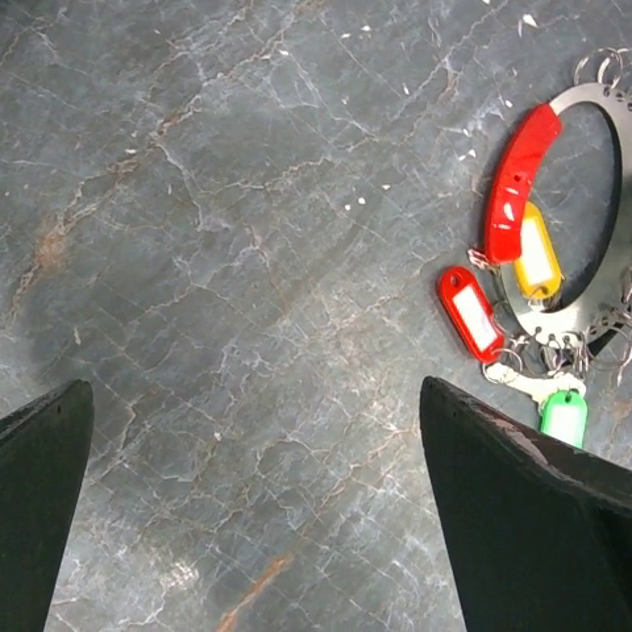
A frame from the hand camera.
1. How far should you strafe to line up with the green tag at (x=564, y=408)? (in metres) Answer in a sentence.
The lateral shift required before the jaws line up with the green tag at (x=564, y=408) is 0.150 metres to the right.
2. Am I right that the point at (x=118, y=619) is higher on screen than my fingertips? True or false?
False.
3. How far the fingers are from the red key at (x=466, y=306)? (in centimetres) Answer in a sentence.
The gap between the jaw tips and the red key at (x=466, y=306) is about 15.0 centimetres.
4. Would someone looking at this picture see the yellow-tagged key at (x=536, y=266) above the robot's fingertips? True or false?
True.
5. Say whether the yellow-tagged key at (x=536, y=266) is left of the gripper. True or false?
False.
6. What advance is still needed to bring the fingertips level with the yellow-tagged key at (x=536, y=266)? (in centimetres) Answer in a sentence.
Measured along the approach axis, the fingertips are short of the yellow-tagged key at (x=536, y=266) by 10.7 centimetres.
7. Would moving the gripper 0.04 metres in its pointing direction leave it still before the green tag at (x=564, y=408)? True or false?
True.
